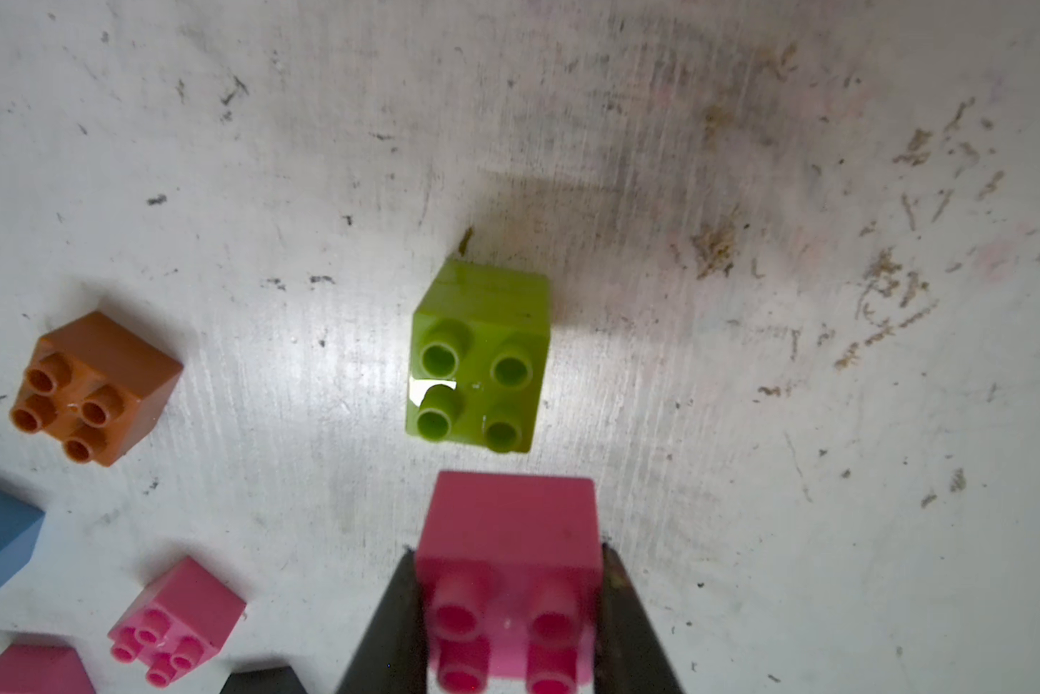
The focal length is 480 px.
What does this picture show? A gripper holds a pink toy brick above a scuffed, pale surface with several other coloured toy bricks on it.
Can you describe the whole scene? Seen from above, a dark gripper at the bottom edge holds a pink toy brick near a lime green one. Orange-brown, pink, blue and black pieces lie toward the left and bottom left, some cut off by the edge of the photo. The pale grey surface is marked with brown and dark scuffs, and its right side is clear of bricks.
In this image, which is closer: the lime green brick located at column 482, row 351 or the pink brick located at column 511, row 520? the pink brick
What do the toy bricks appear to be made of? Shiny plastic
